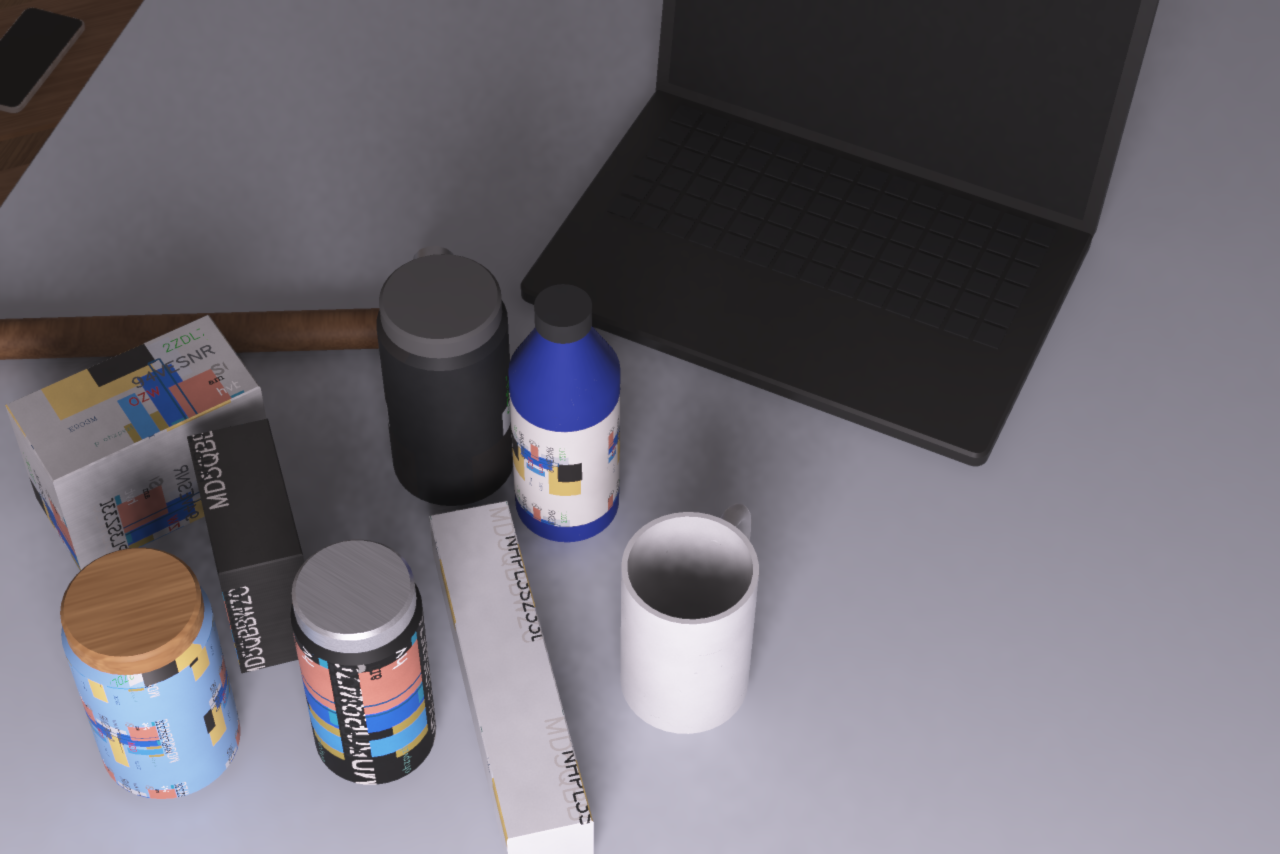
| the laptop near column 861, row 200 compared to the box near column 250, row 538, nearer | box |
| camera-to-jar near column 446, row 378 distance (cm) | 116 |
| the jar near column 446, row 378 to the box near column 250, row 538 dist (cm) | 13 |
